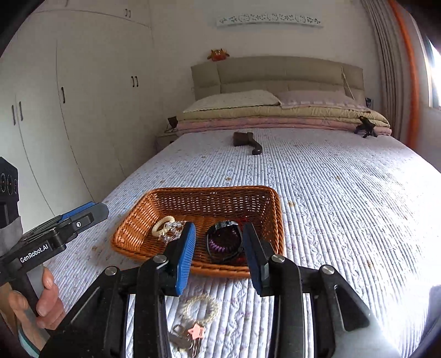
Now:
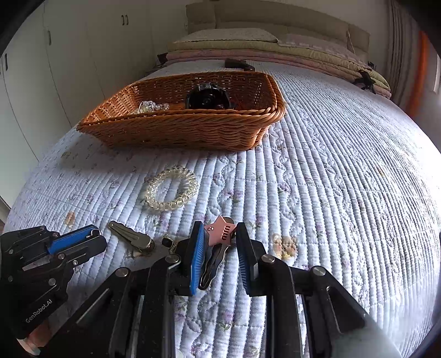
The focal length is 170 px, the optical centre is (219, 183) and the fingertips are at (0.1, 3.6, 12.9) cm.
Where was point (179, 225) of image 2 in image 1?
[208, 333]
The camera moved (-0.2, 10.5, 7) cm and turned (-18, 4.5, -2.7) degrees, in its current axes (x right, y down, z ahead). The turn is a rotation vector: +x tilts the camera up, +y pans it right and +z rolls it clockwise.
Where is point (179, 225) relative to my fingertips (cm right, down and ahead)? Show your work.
Same point in image 1: (208, 333)
Lens distortion: too large to triangulate
Depth ≈ 14.2 cm
Right of the camera ≈ -3.6 cm
Down from the camera ≈ 3.7 cm
From the fingertips = (right, down, depth) - fingertips = (-3.6, 3.7, 14.2) - (0.1, 3.6, 12.9) = (-3.7, 0.1, 1.3) cm
Between the fingers? maybe
